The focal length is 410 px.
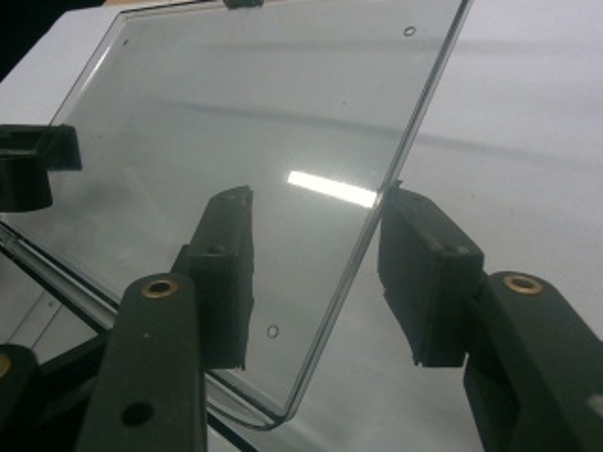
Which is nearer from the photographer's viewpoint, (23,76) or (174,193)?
(174,193)

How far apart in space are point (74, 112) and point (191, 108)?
0.421 ft

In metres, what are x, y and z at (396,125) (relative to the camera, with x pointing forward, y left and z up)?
(0.174, -0.040, 0.042)

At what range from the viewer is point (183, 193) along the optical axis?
0.203 metres

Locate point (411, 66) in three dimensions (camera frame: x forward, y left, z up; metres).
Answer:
(0.188, -0.050, 0.072)

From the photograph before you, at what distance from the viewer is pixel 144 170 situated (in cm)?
23.0

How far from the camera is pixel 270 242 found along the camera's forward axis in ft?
0.555

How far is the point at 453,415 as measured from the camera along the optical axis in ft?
0.373

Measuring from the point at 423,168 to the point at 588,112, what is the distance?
2.23 inches

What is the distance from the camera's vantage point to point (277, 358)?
0.142m

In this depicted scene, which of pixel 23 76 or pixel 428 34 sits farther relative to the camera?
pixel 23 76

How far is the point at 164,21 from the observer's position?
0.325 metres

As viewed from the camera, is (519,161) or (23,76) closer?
(519,161)

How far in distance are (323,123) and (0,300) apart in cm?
20.2

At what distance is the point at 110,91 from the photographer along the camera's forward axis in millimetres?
303

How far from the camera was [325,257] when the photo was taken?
155 mm

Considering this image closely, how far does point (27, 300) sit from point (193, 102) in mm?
144

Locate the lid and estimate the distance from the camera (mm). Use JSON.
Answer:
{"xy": [266, 121], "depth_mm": 208}
